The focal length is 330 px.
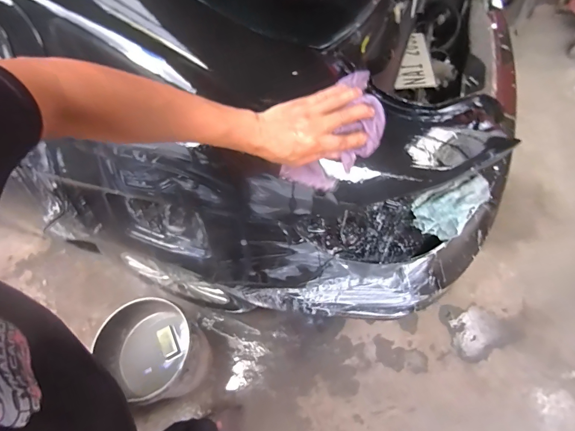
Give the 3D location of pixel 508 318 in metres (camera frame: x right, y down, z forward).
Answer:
(0.929, 0.432, 1.377)

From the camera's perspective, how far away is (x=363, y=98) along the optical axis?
1.523 feet

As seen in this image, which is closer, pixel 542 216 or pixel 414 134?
pixel 414 134

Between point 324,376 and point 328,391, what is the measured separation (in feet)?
0.171

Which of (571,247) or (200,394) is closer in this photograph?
(200,394)

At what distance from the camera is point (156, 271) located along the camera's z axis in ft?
3.813

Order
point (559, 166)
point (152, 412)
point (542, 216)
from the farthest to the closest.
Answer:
1. point (559, 166)
2. point (542, 216)
3. point (152, 412)

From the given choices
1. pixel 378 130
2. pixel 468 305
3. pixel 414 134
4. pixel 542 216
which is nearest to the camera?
pixel 378 130

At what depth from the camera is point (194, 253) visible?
75.9cm

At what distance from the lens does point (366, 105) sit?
469mm

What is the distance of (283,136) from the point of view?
18.17 inches

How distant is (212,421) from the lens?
119.5cm

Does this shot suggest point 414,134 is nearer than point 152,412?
Yes

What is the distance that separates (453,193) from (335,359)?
2.937 ft

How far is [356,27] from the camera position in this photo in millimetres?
565

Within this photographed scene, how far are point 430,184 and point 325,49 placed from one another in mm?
278

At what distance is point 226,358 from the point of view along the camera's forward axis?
4.281 feet

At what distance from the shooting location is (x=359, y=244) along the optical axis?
2.106 feet

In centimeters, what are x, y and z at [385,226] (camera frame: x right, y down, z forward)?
(18.1, 2.1, 60.8)

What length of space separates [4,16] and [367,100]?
59.1 cm

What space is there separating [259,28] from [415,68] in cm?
82.0

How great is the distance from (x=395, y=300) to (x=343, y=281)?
0.156 m

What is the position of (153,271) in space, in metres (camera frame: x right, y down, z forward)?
(-0.471, 0.196, 1.165)
